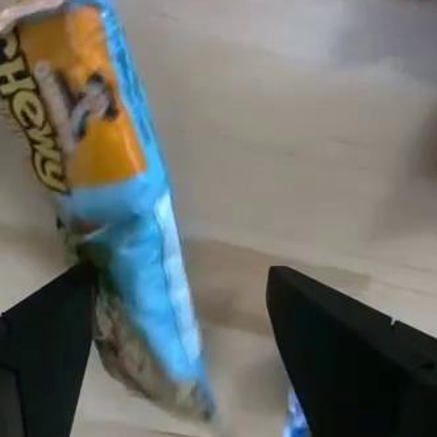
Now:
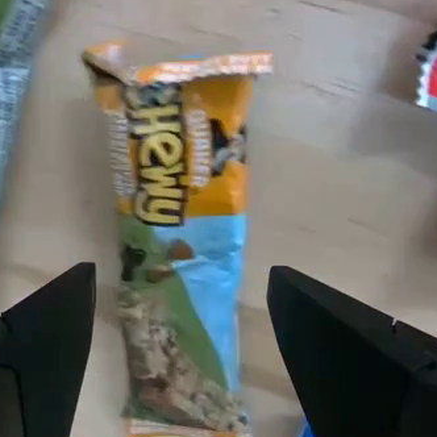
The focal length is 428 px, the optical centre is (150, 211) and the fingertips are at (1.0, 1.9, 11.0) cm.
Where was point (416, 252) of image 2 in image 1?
[411, 170]
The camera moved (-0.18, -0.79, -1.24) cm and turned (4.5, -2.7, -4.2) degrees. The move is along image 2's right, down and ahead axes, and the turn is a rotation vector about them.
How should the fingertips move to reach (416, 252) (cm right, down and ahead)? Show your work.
Match in image 1: (411, 170)
Lens distortion: small
With the camera's turn undone = (411, 170) rotated by (-4.5, 2.7, 4.2) degrees = (440, 223)
Disparity in y = 223 − 252 = -29 px
Pixels from centre = 223 − 211 = 12 px
Depth = (focal length × move down − pixels from centre × move ahead) / disparity = (428 × (-0.79) − 12 × (-1.24)) / (-29) = (-338.12 − (-14.88)) / (-29) = -323.24 / (-29) = 11.1 cm
Right of the camera = (x − centre x) × depth / focal length = (416 − 150) × 11.1 / 428 = 6.9 cm
Down from the camera = (y − centre y) × depth / focal length = (252 − 211) × 11.1 / 428 = 1.1 cm
From the fingertips = (right, down, depth) − fingertips = (6.9, 1.1, 11.1) − (1.0, 1.9, 11.0) = (5.9, -0.8, 0.1) cm
Would the fingertips close on that exact spot? no
